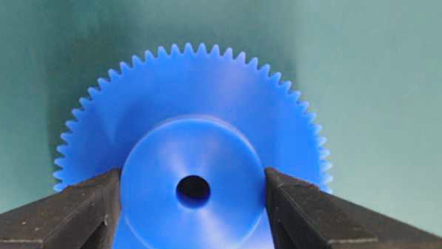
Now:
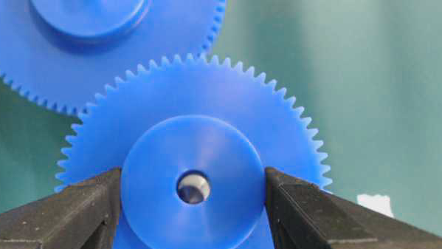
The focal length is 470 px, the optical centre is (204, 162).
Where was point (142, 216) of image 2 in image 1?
moved
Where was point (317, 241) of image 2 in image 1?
on the gripper
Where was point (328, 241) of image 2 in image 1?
on the gripper
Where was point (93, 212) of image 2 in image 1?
on the gripper
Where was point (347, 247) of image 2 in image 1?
on the gripper
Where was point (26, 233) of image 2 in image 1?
on the gripper
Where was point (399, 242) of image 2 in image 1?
on the gripper
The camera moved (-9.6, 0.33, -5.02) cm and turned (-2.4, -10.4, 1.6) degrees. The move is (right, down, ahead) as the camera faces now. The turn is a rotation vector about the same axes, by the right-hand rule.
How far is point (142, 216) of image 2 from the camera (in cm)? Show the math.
Same point in image 1: it moved, so can't triangulate
Estimated depth ≈ 15.7 cm
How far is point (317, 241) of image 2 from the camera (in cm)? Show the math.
Same point in image 1: it moves with the camera, so can't triangulate
Estimated depth ≈ 10.0 cm
